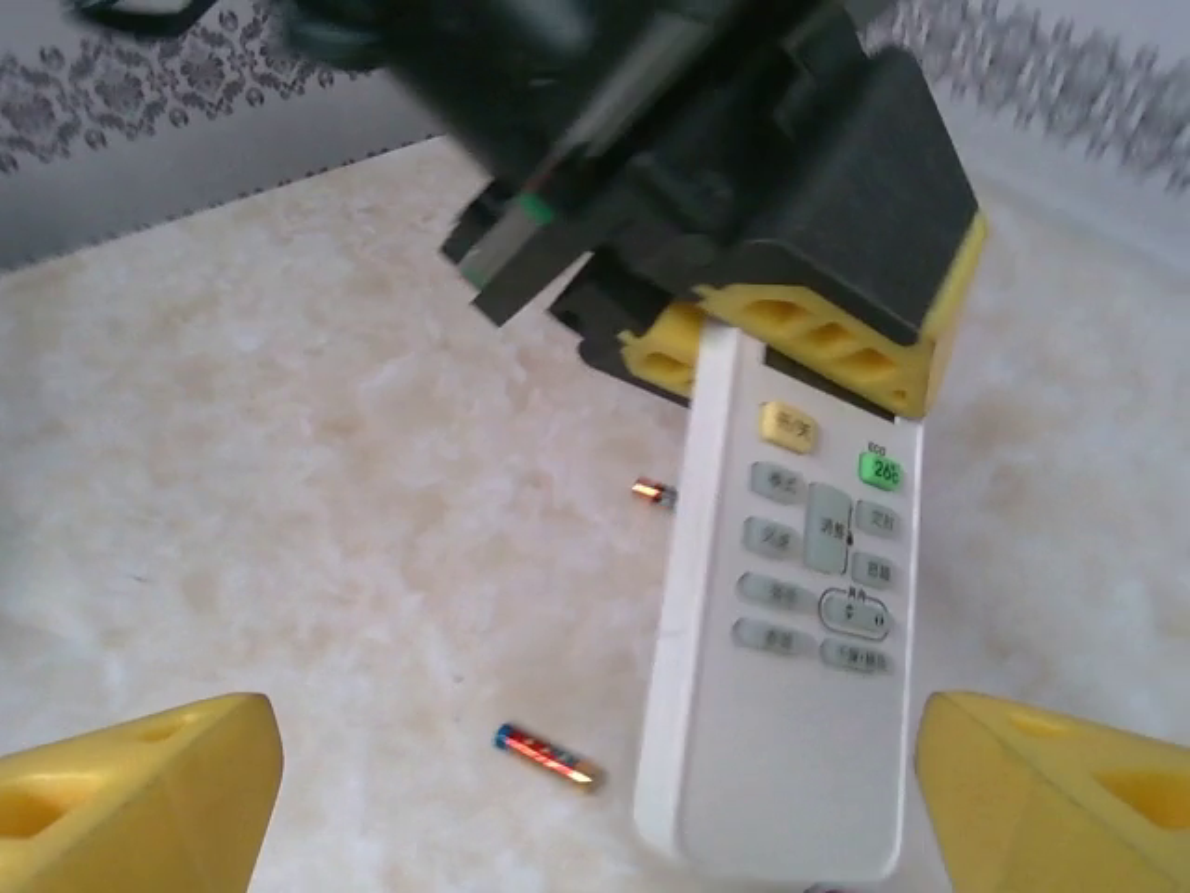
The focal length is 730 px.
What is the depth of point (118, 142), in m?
0.54
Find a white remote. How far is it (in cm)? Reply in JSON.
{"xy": [774, 752], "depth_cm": 12.5}
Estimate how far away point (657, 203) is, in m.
0.11
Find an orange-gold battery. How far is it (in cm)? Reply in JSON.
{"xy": [514, 739], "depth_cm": 28.6}
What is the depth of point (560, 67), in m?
0.11
